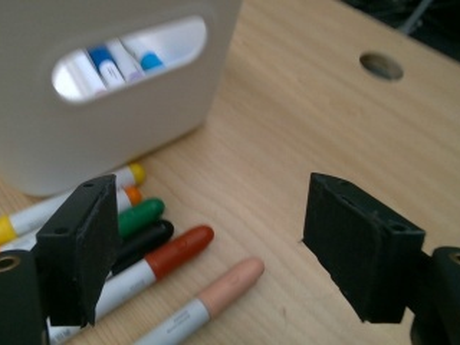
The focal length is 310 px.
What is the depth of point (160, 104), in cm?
19.4
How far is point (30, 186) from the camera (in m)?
0.191
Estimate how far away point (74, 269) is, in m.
0.066
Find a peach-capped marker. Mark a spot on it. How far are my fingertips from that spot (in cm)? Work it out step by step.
Where the fingertips would meet: at (209, 190), depth ≈ 11.2 cm
Peach-capped marker: at (229, 288), depth ≈ 18.2 cm
Forward = object depth − fingertip depth = 18.2 − 11.2 = 7.0 cm
Right of the fingertips ≈ 1.7 cm
Down from the fingertips ≈ 6.1 cm
Distance = √(forward² + right² + down²) = √(7.0² + 1.7² + 6.1²) = 9.4 cm
